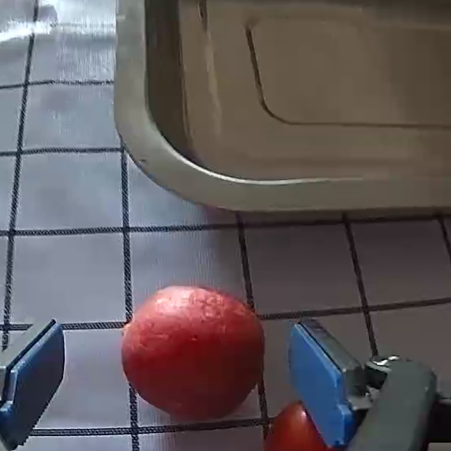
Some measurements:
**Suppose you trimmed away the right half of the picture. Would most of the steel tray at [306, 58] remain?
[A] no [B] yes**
A

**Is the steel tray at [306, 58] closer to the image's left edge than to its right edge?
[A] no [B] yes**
A

